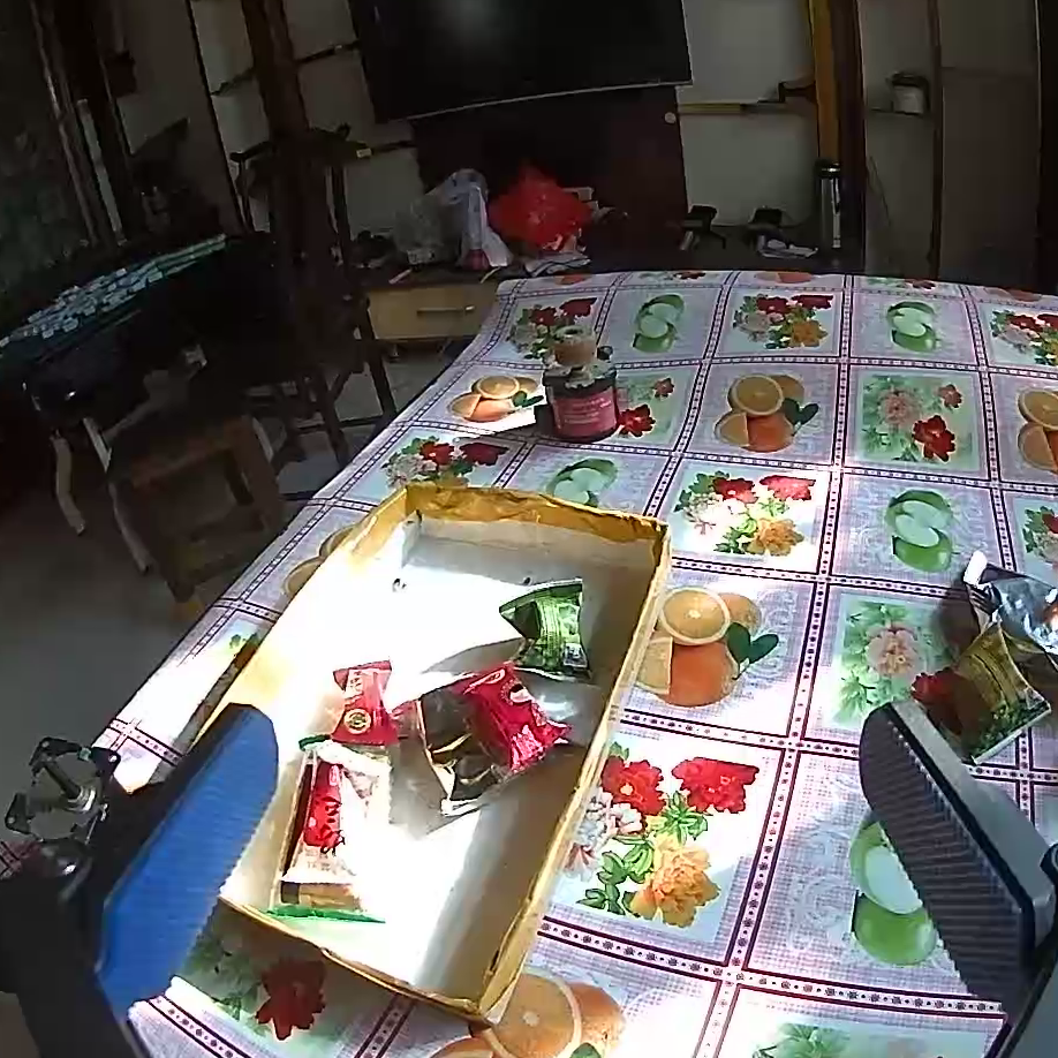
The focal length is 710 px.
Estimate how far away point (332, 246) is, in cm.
173.2
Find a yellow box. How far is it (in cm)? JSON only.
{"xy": [416, 586], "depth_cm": 44.7}
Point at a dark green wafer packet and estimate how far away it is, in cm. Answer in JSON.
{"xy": [545, 617], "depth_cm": 37.4}
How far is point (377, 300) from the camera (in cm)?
240.6
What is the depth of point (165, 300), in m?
1.55
